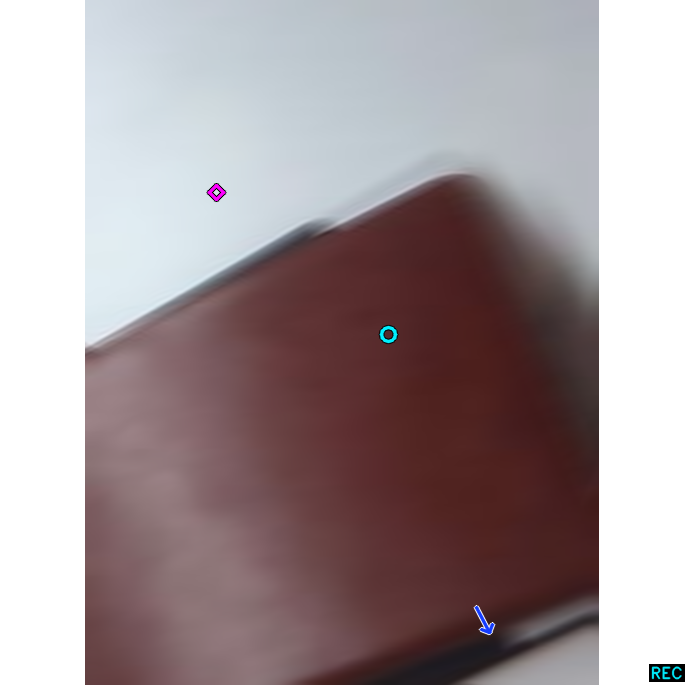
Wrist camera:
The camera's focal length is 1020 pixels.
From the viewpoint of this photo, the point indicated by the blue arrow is 30.3cm away.
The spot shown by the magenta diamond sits 43.8cm from the camera.
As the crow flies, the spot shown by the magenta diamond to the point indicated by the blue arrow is 22.4cm.
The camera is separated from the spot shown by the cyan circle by 34.0cm.
